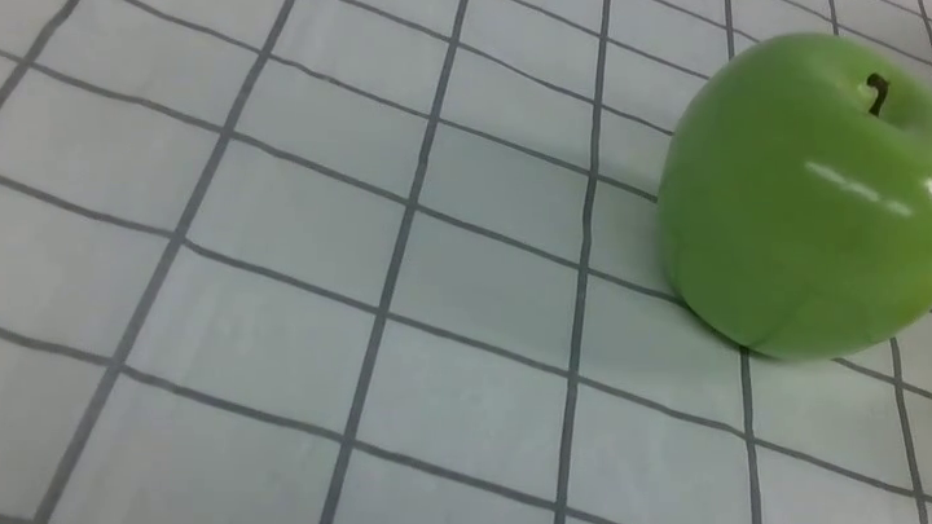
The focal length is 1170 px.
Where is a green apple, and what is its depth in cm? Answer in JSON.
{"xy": [822, 186], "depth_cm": 27.0}
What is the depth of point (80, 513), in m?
0.215
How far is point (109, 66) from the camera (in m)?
0.294
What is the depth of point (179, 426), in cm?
23.5
